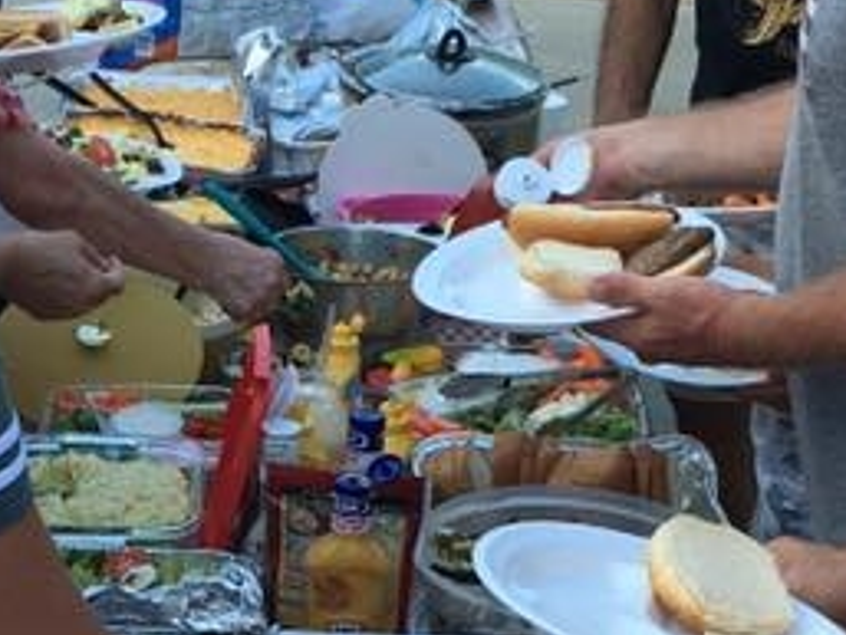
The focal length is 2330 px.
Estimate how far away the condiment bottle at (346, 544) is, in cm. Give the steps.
Endpoints: (352, 475), (351, 632)
Actual size ≈ 18.4 cm
Apparent size = √((352 - 351)² + (632 - 475)²) = 157 px
Distance = focal length × actual size / apparent size = 2330 × 18.4 / 157 = 273.1 cm
